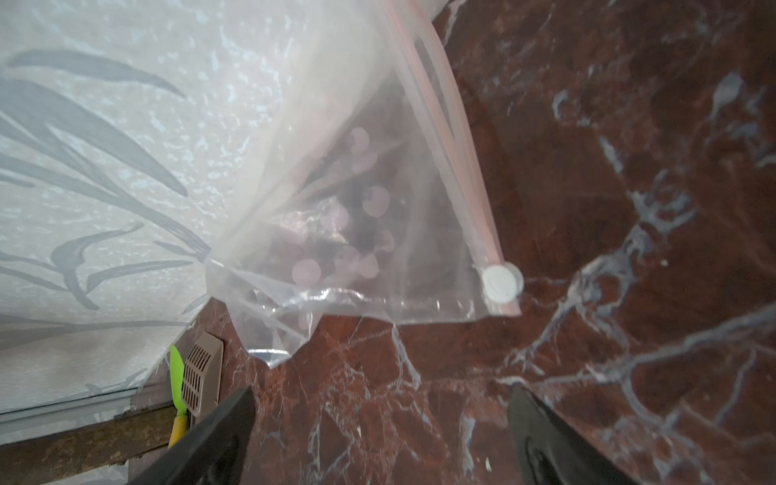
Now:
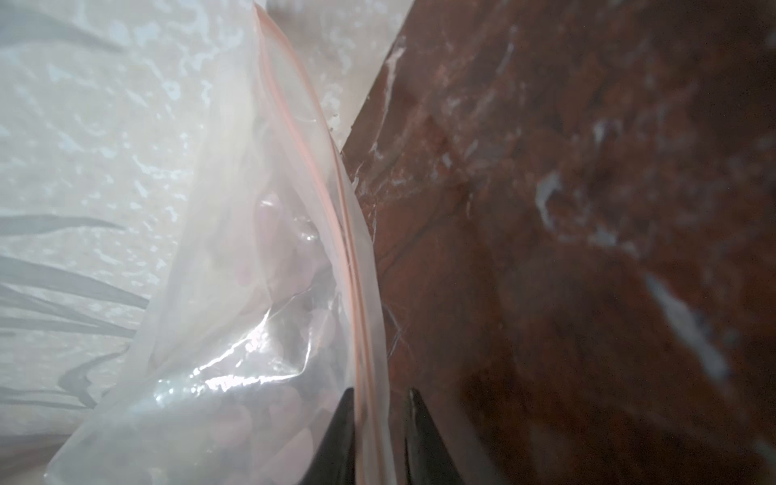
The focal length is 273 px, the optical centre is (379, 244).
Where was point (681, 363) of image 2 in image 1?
[606, 170]
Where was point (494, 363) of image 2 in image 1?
[516, 193]
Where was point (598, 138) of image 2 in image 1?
[590, 74]
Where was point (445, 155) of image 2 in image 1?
[495, 78]
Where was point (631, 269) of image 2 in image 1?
[594, 135]
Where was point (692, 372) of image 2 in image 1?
[610, 173]
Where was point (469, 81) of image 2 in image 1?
[518, 31]
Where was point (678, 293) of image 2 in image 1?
[611, 143]
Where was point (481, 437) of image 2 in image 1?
[503, 231]
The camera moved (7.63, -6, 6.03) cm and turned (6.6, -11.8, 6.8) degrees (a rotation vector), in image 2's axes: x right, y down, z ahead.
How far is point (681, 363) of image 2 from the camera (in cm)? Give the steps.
In image 1: (606, 170)
Lens distortion: small, but non-square pixels can throw off triangulation
Estimated depth: about 5.8 cm
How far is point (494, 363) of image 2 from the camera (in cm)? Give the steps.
In image 1: (516, 193)
Lens distortion: small
Without the rotation = (516, 193) rotated by (-6.6, 11.8, -6.8) degrees = (585, 199)
Parallax in y = 199 - 363 = -164 px
Pixels from centre = 199 - 244 = -45 px
Depth = (focal length * move down - pixels from centre * move ahead) / parallax = (273 * (-6) - (-45) * 6.03) / (-164) = (-1638 - (-271.35)) / (-164) = -1366.65 / (-164) = 8.3 cm
